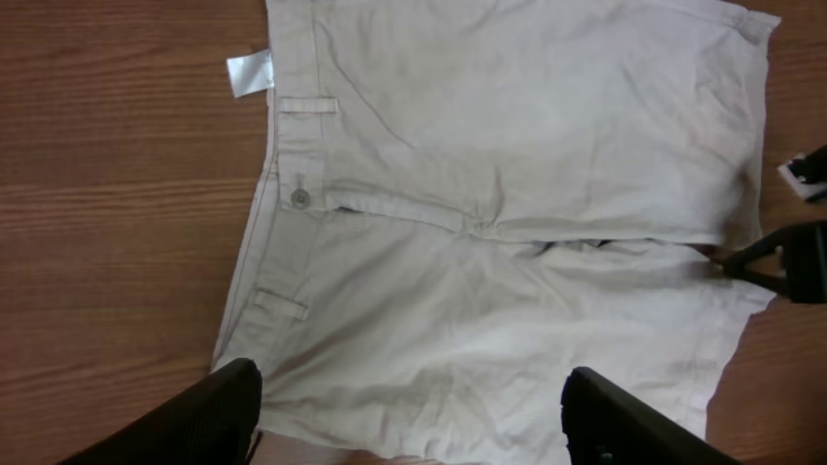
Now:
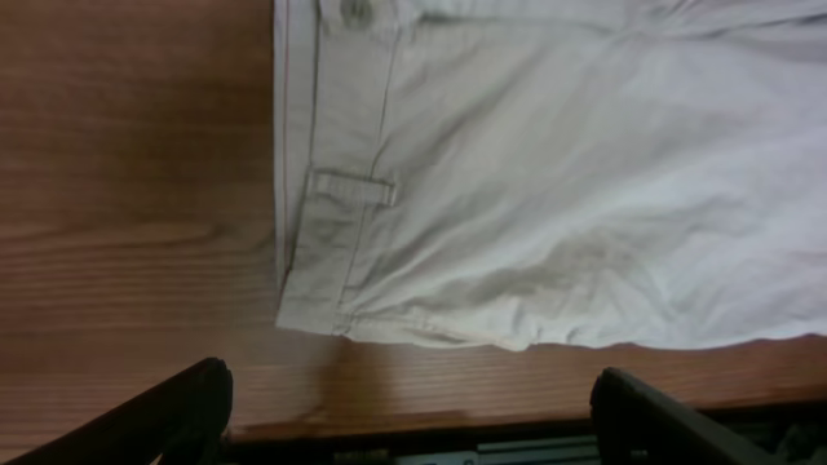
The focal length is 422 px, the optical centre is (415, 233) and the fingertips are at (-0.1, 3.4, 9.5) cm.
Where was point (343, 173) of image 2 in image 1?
[274, 293]
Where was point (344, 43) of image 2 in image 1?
[290, 215]
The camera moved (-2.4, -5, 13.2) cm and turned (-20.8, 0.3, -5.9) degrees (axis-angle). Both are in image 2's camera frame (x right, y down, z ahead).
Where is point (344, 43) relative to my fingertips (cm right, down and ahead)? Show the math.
In image 1: (290, 215)
Lens distortion: too large to triangulate
Depth ~ 24.2 cm
Right of the camera = (x - centre x) * depth / focal length = (344 - 415) * 24.2 / 422 = -4.1 cm
Down from the camera = (y - centre y) * depth / focal length = (43 - 233) * 24.2 / 422 = -10.9 cm
From the fingertips = (right, down, depth) - fingertips = (-4.1, -10.9, 24.2) - (-0.1, 3.4, 9.5) = (-4.0, -14.3, 14.7) cm
Would closing now pinch that exact spot? no
